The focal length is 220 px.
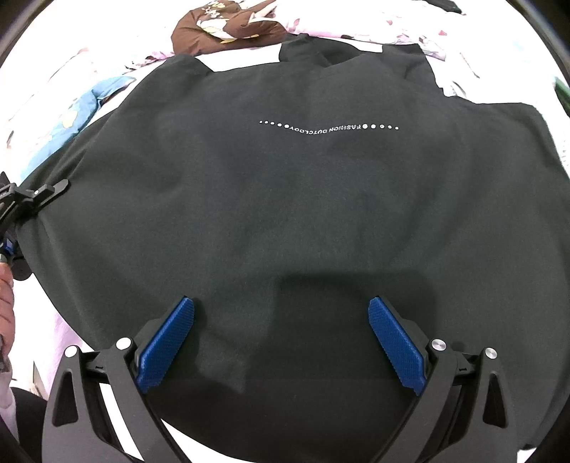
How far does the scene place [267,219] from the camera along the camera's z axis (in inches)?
5.61

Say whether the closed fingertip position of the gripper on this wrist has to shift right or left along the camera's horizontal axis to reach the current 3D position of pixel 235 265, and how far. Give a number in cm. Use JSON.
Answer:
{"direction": "left", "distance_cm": 2.9}

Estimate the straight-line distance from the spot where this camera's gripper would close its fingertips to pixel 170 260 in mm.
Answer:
80

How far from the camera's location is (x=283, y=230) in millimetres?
137

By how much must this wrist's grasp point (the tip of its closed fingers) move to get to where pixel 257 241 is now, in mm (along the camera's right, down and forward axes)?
(-15, -35, 7)

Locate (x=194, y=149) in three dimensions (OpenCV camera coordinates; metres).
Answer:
(-0.077, -0.080, 0.173)

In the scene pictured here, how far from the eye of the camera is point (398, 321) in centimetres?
8.2

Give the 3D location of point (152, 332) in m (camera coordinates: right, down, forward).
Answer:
(-0.053, 0.038, 0.074)

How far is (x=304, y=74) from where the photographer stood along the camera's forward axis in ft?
0.681

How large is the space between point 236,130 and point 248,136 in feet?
0.051

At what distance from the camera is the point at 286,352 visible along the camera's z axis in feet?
0.350

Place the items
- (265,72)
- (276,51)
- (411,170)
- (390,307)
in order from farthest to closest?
(276,51) > (265,72) > (411,170) > (390,307)

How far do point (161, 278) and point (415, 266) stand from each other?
0.537 feet

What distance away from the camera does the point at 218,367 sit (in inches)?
4.03

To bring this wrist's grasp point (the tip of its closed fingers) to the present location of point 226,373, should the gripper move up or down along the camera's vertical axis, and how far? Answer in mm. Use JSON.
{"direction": "down", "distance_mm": 36}

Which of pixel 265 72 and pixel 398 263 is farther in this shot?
pixel 265 72

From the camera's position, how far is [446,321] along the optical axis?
0.097 meters

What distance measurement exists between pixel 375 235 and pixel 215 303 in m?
0.106

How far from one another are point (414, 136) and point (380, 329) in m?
0.162

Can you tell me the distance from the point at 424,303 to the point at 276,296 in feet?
0.292

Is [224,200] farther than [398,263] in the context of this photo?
Yes

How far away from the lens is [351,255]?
0.126m

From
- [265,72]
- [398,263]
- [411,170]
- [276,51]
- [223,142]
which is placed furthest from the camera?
[276,51]

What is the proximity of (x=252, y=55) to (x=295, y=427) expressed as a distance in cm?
62.7

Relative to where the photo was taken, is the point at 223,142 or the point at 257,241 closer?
the point at 257,241

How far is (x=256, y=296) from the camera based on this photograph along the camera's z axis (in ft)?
0.401

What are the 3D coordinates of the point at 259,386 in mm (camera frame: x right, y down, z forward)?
(-11, 78, 96)
